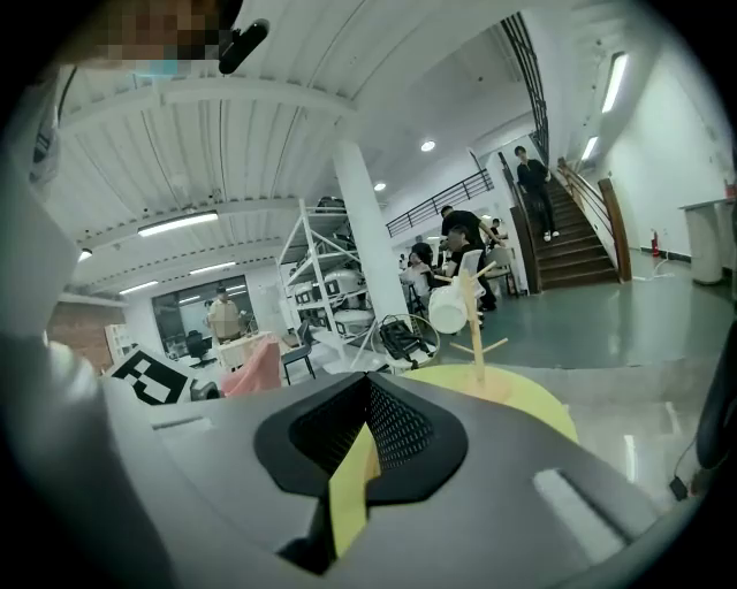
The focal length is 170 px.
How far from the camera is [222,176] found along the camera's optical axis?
163.3cm

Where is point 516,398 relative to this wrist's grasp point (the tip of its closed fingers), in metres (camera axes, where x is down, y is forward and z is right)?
(0.212, 0.197, 0.363)

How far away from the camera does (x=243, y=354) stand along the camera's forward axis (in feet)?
6.781

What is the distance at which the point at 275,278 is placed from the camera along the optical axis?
17.839 ft

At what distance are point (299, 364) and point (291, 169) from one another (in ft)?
10.357

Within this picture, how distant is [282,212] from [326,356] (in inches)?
114.49

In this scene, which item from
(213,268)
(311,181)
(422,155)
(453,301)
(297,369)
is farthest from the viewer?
(422,155)

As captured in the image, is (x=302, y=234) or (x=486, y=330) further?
(x=302, y=234)

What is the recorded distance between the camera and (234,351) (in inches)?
78.03

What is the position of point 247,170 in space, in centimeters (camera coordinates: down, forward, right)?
(-155.7, 175.4, -160.1)

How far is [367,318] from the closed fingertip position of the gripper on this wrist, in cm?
165.8

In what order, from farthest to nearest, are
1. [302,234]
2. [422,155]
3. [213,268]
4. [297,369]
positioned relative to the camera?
1. [422,155]
2. [213,268]
3. [297,369]
4. [302,234]

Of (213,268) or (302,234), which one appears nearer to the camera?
(302,234)

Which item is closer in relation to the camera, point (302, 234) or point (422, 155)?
point (302, 234)

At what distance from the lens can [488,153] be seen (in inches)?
206.53

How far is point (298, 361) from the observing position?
2971mm

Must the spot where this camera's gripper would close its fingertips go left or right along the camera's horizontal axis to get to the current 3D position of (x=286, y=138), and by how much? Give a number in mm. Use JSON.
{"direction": "left", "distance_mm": 938}

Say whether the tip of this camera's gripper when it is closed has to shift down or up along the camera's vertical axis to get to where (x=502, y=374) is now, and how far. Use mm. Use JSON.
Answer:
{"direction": "down", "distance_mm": 196}

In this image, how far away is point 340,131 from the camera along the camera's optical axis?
4.949 feet

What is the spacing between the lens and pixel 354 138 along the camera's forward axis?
1.556m

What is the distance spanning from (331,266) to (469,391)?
6.876 ft

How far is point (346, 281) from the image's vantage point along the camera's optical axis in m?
1.667

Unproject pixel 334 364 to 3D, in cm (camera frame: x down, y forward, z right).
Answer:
(103.6, 226.8, -47.2)

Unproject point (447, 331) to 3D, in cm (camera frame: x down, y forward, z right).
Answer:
(10.3, 39.0, 18.7)

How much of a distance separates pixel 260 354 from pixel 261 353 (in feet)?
0.037

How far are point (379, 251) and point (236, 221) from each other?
3.102 m

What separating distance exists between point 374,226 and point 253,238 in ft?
12.376
